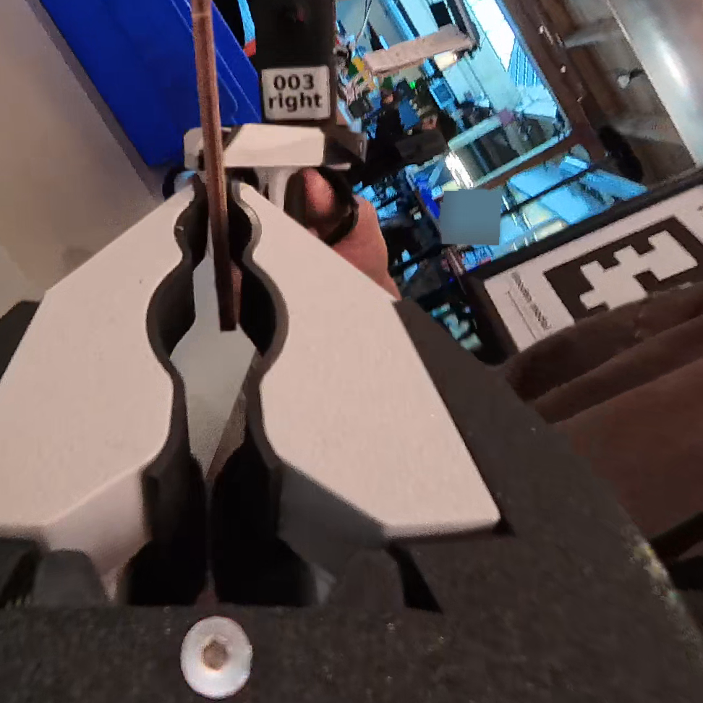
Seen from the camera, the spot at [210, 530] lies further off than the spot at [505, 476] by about twenty-three centimetres.
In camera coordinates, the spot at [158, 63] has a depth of forty-four centimetres.
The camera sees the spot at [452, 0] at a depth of two hundred sixty-one centimetres.
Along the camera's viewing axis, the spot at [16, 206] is twenty-nine centimetres out.
